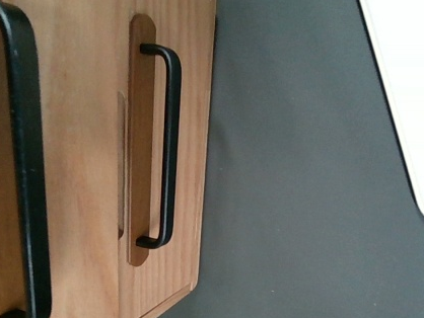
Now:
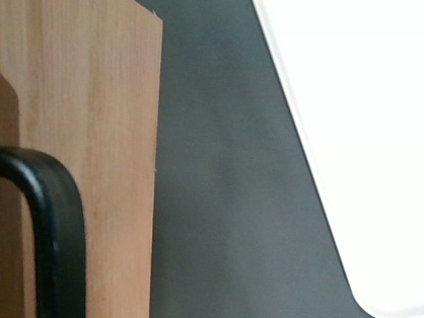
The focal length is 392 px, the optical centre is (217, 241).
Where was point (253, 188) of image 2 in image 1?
[324, 106]
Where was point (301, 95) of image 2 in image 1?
[378, 10]
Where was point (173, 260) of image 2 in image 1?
[244, 179]
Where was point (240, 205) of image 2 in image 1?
[311, 122]
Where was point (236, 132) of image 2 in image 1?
[311, 51]
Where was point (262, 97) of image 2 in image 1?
[338, 15]
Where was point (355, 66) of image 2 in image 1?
out of view
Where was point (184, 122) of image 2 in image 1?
[259, 43]
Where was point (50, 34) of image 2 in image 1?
out of view
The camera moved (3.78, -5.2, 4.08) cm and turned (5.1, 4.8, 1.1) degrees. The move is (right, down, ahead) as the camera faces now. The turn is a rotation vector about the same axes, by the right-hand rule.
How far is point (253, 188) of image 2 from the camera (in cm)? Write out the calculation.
Match in image 1: (324, 106)
Lens distortion: small
Corrected for the turn = (324, 106) rotated by (-5.1, -4.8, -1.1) degrees = (285, 144)
Shift in y = 144 − 188 = -44 px
Pixels from centre = 144 − 241 = -97 px
Depth = (focal length × move down − pixels from centre × move ahead) / shift = (392 × (-5.2) − (-97) × 4.08) / (-44) = (-2038.4 − (-395.76)) / (-44) = -1642.64 / (-44) = 37.3 cm
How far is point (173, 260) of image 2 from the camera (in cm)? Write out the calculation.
Match in image 1: (244, 179)
Lens distortion: small
Corrected for the turn = (244, 179) rotated by (-5.1, -4.8, -1.1) degrees = (210, 214)
Shift in y = 214 − 260 = -46 px
Pixels from centre = 214 − 241 = -27 px
Depth = (focal length × move down − pixels from centre × move ahead) / shift = (392 × (-5.2) − (-27) × 4.08) / (-46) = (-2038.4 − (-110.16)) / (-46) = -1928.24 / (-46) = 41.9 cm
